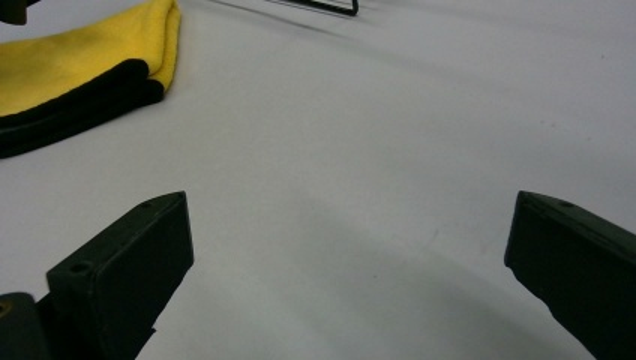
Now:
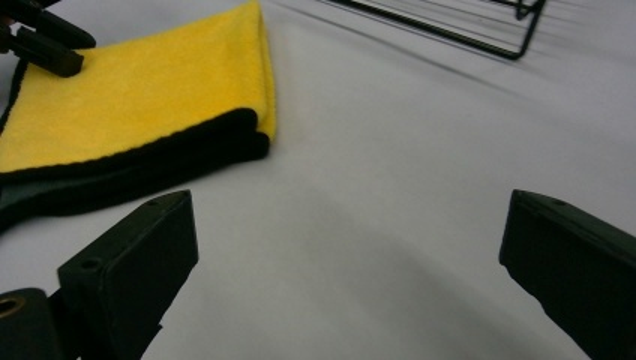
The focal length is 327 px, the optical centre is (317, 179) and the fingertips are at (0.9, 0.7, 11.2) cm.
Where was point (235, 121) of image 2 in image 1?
[130, 69]
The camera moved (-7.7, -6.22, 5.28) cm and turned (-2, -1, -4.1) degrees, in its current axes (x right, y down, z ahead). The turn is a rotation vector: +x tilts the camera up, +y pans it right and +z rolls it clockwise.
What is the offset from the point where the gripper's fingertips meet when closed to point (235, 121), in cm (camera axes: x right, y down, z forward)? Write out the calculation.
Match in image 1: (130, 69)
Lens distortion: small
Without the rotation = (130, 69) rotated by (2, 1, 4.1) degrees = (144, 44)
Disparity in x = 144 - 235 = -91 px
Pixels from centre = 144 - 317 = -173 px
Depth = (focal length × move right - pixels from centre × move ahead) / disparity = (327 × (-7.7) - (-173) × 5.28) / (-91) = (-2517.9 - (-913.44)) / (-91) = -1604.46 / (-91) = 17.6 cm
Right of the camera = (x - centre x) × depth / focal length = (235 - 317) × 17.6 / 327 = -4.4 cm
Down from the camera = (y - centre y) × depth / focal length = (121 - 179) × 17.6 / 327 = -3.1 cm
Offset = (right, down, depth) - fingertips = (-4.4, -3.1, 17.6) - (0.9, 0.7, 11.2) = (-5.3, -3.8, 6.4) cm
Is that point where the fingertips would close? no
